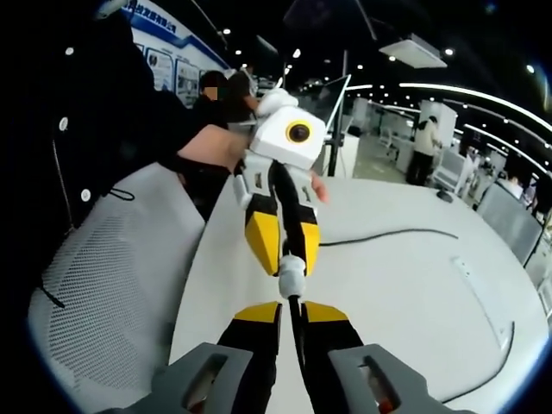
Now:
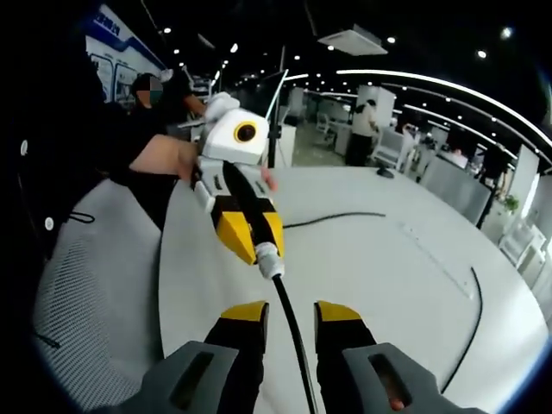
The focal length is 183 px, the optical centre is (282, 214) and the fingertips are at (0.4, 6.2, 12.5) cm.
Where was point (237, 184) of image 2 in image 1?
[282, 186]
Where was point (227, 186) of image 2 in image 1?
[268, 186]
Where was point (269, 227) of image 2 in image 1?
[303, 240]
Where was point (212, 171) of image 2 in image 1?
[257, 167]
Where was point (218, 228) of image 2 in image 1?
[247, 227]
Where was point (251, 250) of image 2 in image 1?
[274, 260]
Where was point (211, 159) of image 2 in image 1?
[259, 155]
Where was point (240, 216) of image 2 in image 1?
[273, 220]
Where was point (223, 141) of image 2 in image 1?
[274, 138]
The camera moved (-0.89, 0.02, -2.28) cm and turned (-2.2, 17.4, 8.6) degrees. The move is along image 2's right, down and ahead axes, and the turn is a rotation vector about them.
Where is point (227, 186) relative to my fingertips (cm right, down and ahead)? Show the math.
Same point in image 1: (268, 186)
Lens distortion: too large to triangulate
Estimated depth ≈ 19.0 cm
Right of the camera ≈ -6.0 cm
Down from the camera ≈ -3.0 cm
Offset = (right, down, depth) − fingertips = (-6.0, -3.0, 19.0) − (0.4, 6.2, 12.5) = (-6.4, -9.2, 6.5) cm
Between the fingers? no
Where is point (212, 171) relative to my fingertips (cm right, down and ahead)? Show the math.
Same point in image 1: (257, 167)
Lens distortion: too large to triangulate
Estimated depth ≈ 18.8 cm
Right of the camera ≈ -7.8 cm
Down from the camera ≈ -4.8 cm
Offset = (right, down, depth) − fingertips = (-7.8, -4.8, 18.8) − (0.4, 6.2, 12.5) = (-8.2, -11.0, 6.3) cm
Between the fingers? no
